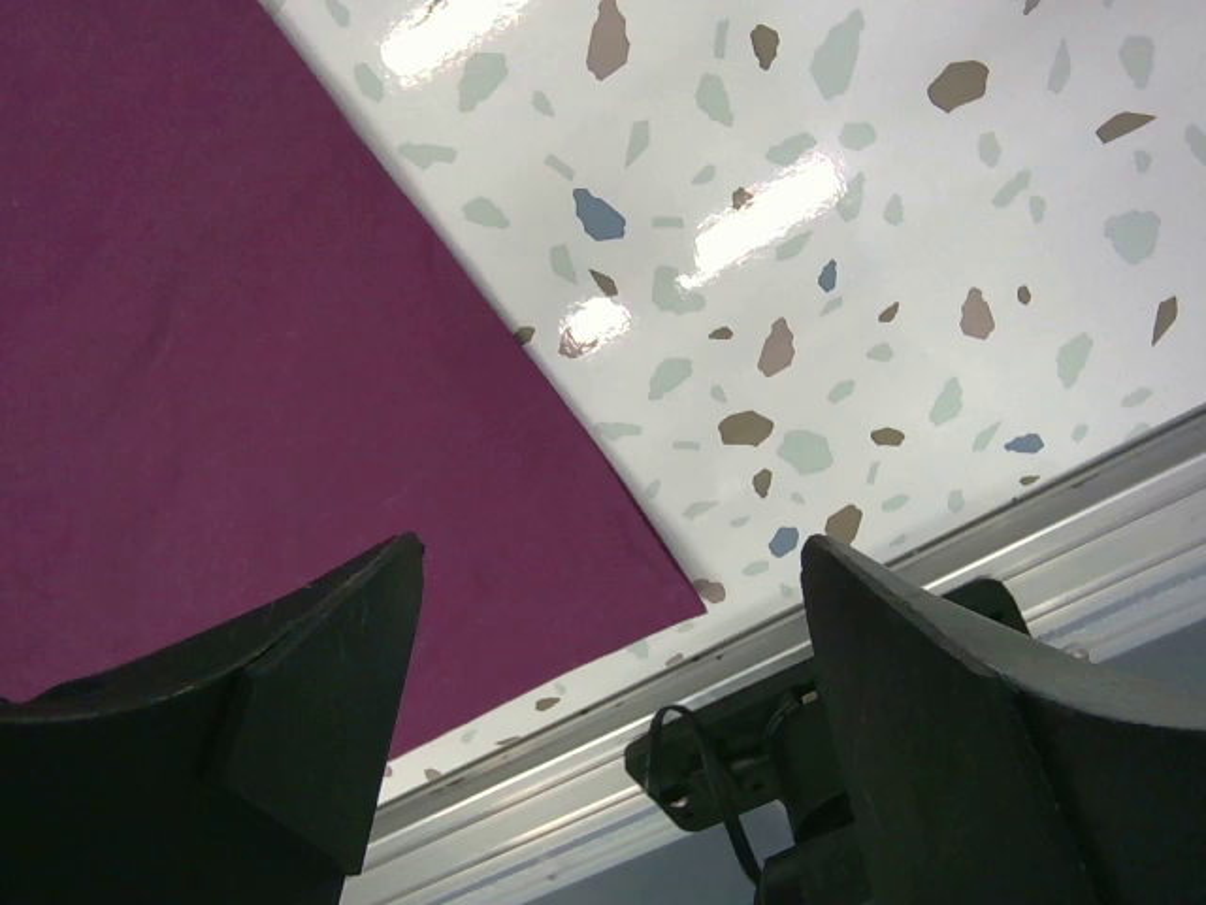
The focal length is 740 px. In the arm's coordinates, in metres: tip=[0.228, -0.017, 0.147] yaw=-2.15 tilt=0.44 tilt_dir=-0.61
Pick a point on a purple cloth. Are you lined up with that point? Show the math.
Purple cloth: pixel (260, 381)
Spot straight below the gripper: (609, 351)
Offset right in the image ~ -0.130 m
Offset up in the image ~ -0.010 m
Image right, in the arm's axes = (cos(yaw), sin(yaw)) = (cos(-2.15), sin(-2.15)) = (-0.547, -0.837)
Image up, in the arm's axes = (-sin(yaw), cos(yaw)) = (0.837, -0.547)
Move = offset right * image right + offset up * image up = -0.130 * (-0.547, -0.837) + (-0.010) * (0.837, -0.547) = (0.063, 0.114) m
New position = tip + move = (0.228, -0.017) + (0.063, 0.114) = (0.291, 0.097) m
Distance to move = sqrt(0.063**2 + 0.114**2) = 0.130 m
Lined up (within 0.02 m)? 0.130 >= 0.02, so no
